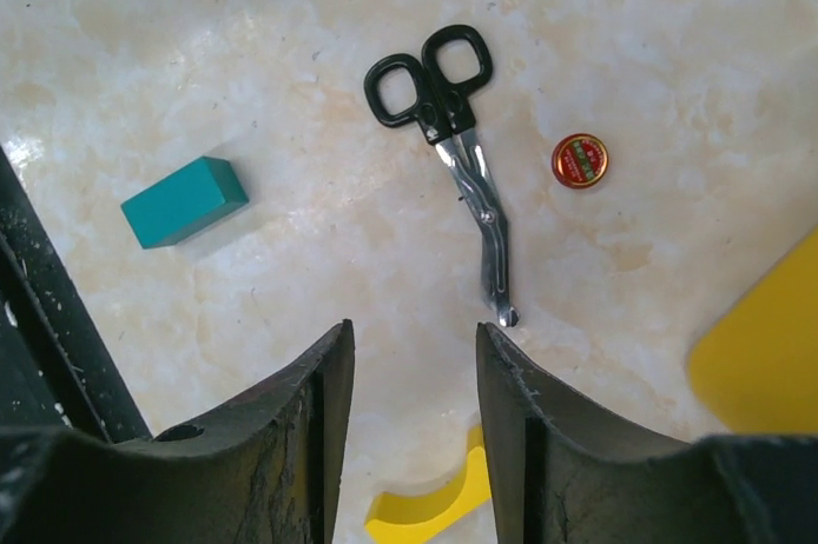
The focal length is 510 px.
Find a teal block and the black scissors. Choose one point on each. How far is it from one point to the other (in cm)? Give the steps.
Teal block: pixel (197, 196), depth ≈ 24.0 cm
Black scissors: pixel (440, 111), depth ≈ 24.5 cm
Difference across the image ≈ 12.2 cm
Depth difference = 24.5 - 24.0 = 0.5 cm
Straight-line distance = √(difference across the image² + depth difference²) = √(12.2² + 0.5²) = 12.2 cm
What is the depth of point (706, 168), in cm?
24.2
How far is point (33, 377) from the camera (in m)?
0.286
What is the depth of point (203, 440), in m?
0.068
